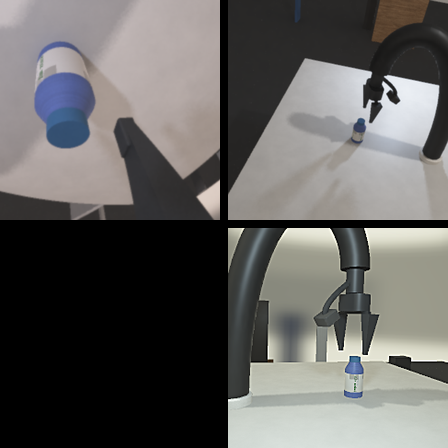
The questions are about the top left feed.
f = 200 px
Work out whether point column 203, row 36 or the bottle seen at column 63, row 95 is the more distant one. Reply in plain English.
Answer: Point column 203, row 36 is further away.
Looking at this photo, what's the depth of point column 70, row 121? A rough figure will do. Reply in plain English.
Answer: About 0.12 meters from the camera.
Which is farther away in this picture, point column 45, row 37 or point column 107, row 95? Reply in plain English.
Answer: Point column 107, row 95, by depth.
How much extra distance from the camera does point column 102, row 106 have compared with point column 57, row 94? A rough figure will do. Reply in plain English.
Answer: Point column 102, row 106 sits 0.13 meters further back.
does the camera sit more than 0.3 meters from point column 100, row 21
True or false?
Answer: false
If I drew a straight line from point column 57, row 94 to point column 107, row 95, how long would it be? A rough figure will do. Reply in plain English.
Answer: About 0.13 meters apart.
